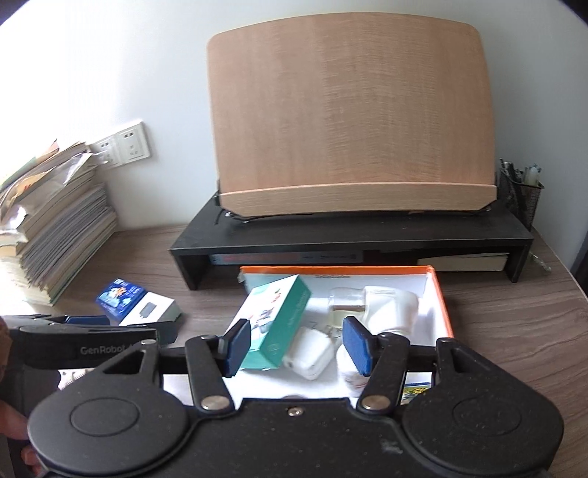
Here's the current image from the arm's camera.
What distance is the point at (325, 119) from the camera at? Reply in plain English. The estimated depth of the point at (325, 119) from the camera is 308 mm.
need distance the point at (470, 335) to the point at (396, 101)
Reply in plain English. The Euclidean distance from the point at (470, 335) to the point at (396, 101) measures 291 mm.
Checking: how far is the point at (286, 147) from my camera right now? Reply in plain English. From the lens, the point at (286, 147) is about 330 mm away.
